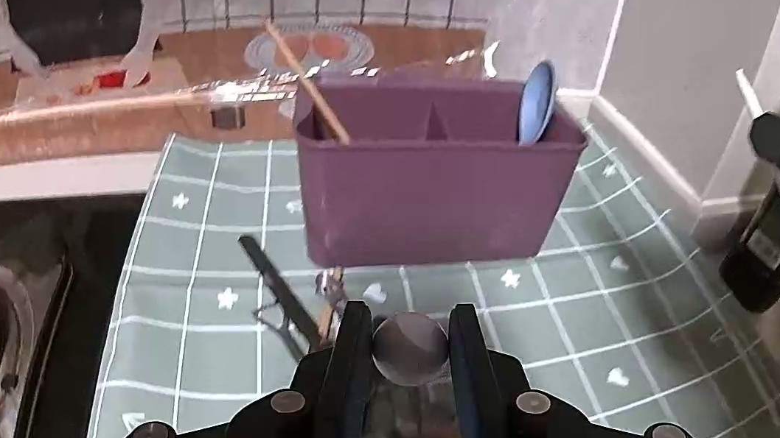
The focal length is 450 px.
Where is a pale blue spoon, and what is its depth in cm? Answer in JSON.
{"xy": [536, 101], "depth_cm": 31.7}
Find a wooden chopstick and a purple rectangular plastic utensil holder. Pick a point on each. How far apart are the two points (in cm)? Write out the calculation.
Wooden chopstick: at (307, 83), depth ≈ 29.4 cm
Purple rectangular plastic utensil holder: at (430, 191), depth ≈ 27.8 cm
Gap in the image plane ≈ 11.0 cm
Depth gap = 29.4 - 27.8 = 1.6 cm
Distance = √(gap in the image plane² + depth gap²) = √(11.0² + 1.6²) = 11.1 cm
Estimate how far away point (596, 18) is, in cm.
41.7
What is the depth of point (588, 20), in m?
0.418
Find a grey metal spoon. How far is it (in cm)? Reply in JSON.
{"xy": [410, 348], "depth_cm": 11.2}
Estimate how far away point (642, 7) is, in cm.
38.0
